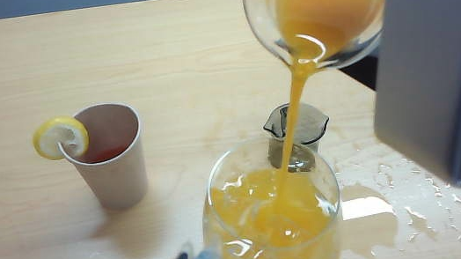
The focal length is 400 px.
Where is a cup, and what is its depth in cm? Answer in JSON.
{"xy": [111, 166], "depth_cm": 35.1}
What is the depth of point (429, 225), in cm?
39.3
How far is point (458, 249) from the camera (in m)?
0.375
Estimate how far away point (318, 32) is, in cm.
16.5
